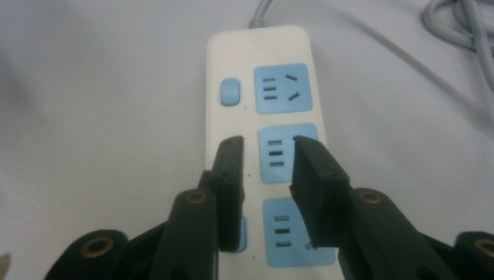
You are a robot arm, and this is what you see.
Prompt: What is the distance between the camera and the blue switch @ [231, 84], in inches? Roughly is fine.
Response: 6 inches

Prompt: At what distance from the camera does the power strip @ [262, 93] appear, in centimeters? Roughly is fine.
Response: 16 centimeters

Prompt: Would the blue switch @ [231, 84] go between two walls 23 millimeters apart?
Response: yes

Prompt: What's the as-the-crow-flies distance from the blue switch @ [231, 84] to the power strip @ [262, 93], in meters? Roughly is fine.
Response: 0.02 meters

